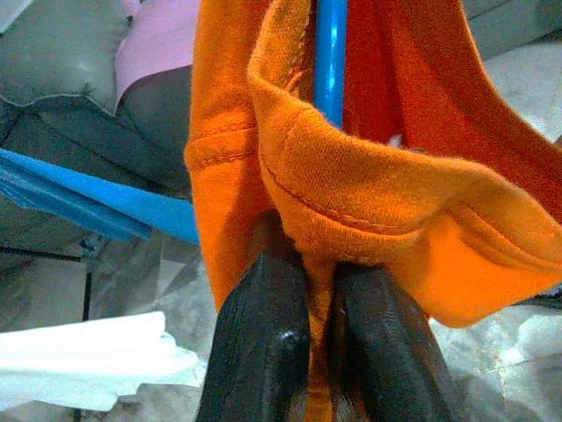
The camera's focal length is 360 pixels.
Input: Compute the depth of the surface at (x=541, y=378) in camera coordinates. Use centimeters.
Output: 61.7
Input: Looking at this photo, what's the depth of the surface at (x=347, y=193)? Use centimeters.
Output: 6.0
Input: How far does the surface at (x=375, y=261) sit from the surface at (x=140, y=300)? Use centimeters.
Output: 109.0
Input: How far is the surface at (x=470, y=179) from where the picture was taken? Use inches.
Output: 2.6
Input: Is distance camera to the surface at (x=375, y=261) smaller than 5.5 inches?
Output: yes
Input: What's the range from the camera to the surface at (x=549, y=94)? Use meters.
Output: 0.835
